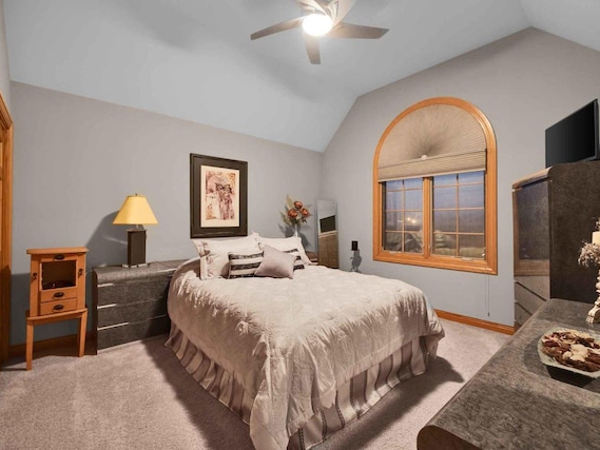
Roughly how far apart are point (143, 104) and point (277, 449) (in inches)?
140

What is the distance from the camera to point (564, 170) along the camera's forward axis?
1.94m

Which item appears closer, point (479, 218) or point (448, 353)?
point (448, 353)

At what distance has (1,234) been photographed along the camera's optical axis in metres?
2.46

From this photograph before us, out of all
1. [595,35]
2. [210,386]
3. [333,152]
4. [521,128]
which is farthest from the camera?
[333,152]

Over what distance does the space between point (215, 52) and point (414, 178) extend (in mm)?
2965

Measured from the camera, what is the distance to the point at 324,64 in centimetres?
368

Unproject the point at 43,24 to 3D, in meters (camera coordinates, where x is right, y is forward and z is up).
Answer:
(-2.18, 2.42, 1.70)

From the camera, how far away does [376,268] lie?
14.5 ft

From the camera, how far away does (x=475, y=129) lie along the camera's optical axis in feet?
11.3

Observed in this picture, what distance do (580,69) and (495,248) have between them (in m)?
1.91

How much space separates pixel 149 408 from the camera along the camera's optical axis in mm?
1916

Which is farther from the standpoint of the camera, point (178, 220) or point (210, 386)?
point (178, 220)

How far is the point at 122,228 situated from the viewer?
323 cm

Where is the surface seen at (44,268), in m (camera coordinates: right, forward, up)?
(-2.43, 2.72, -0.41)

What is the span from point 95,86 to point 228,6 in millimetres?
1606

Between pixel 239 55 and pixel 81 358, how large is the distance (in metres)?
3.48

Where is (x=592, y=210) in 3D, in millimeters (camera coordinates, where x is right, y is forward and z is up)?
(1902, 1885, 96)

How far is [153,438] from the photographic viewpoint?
1646 millimetres

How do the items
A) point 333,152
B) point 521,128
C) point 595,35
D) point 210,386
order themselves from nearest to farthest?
point 210,386 < point 595,35 < point 521,128 < point 333,152

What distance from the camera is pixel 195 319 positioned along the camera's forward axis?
230 cm

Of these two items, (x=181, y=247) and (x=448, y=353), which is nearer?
(x=448, y=353)

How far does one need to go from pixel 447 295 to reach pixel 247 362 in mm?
3040
